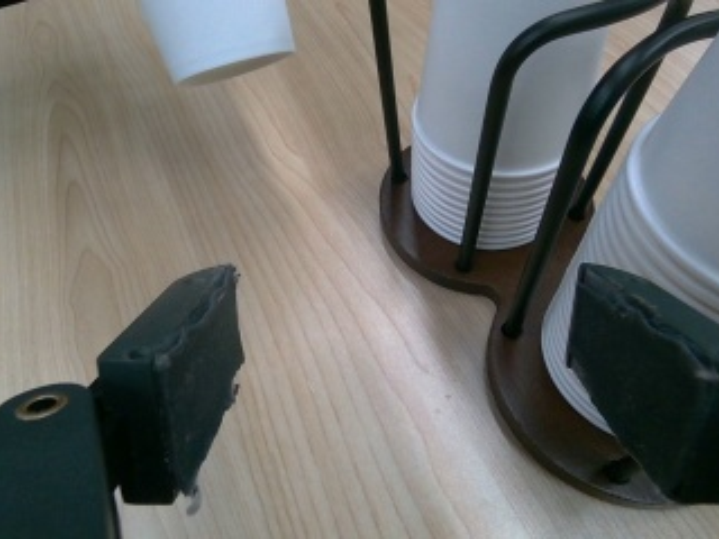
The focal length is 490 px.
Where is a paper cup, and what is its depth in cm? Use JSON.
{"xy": [221, 39], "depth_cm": 18.3}
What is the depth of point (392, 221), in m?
0.247
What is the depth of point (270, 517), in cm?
18.4
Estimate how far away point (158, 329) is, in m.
0.073
